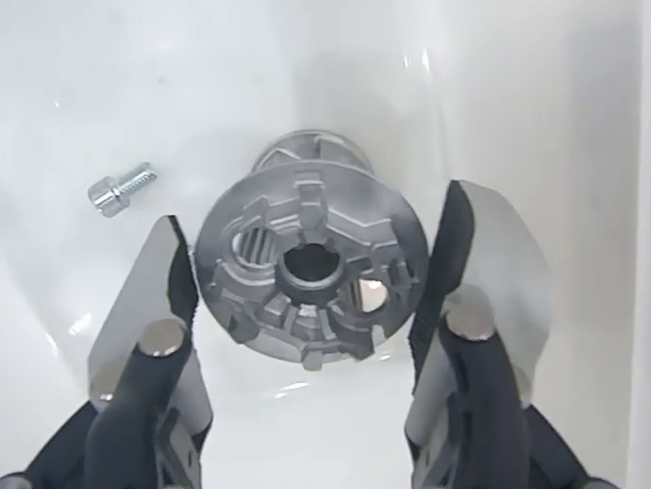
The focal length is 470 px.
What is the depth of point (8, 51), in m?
0.152
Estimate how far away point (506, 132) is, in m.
0.165
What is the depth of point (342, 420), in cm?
22.2
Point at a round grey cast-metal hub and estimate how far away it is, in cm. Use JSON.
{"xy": [312, 255], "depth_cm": 11.3}
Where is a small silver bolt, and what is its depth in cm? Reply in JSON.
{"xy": [109, 194], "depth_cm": 17.0}
